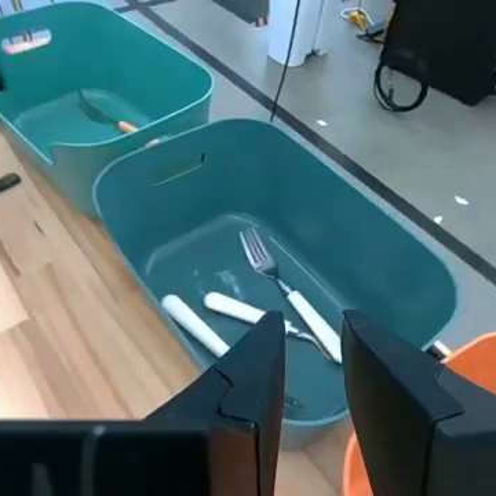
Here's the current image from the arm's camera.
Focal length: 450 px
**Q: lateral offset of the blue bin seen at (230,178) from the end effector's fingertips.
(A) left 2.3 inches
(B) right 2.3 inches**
A

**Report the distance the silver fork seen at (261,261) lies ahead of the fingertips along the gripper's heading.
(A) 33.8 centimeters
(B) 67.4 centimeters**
A

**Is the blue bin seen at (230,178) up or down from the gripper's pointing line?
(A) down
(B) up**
A

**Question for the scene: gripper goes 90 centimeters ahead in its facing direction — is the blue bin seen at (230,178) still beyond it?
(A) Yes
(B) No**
B

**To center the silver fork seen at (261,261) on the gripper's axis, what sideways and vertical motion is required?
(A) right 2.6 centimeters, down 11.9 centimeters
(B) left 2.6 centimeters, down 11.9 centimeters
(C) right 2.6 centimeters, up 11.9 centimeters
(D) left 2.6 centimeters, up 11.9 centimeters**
B

